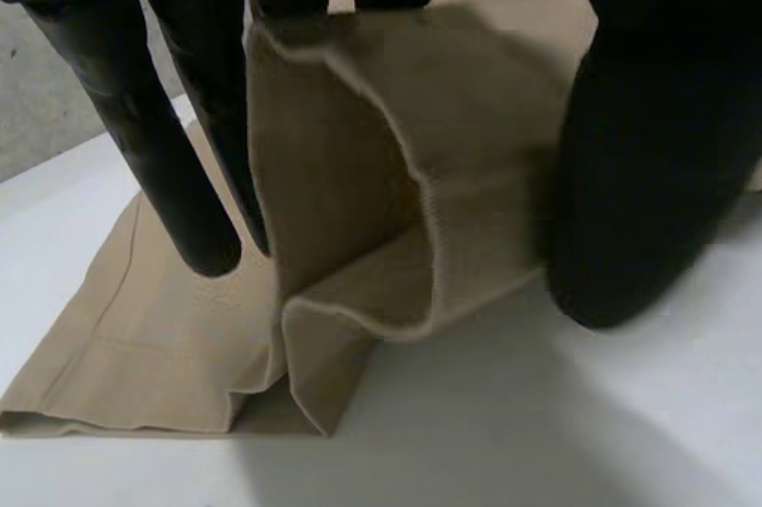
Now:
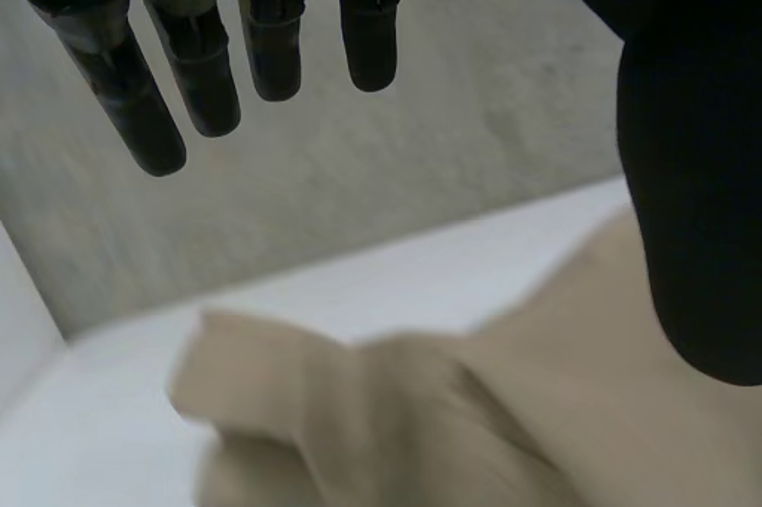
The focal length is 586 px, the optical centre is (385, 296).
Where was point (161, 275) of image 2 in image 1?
out of view
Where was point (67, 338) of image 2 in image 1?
out of view
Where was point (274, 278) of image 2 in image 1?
[3, 183]
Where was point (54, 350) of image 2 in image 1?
out of view
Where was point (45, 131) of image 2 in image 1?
out of view
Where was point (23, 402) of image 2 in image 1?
out of view
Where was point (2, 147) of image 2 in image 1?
out of view
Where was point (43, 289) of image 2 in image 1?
out of view
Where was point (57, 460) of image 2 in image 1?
out of view
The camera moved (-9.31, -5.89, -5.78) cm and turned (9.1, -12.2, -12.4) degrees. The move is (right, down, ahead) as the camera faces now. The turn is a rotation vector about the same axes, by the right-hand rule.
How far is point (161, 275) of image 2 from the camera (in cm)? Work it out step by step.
Match in image 1: out of view, so can't triangulate
Depth by eye: about 72.1 cm
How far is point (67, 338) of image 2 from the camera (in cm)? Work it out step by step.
Match in image 1: out of view, so can't triangulate
Depth by eye: about 72.0 cm
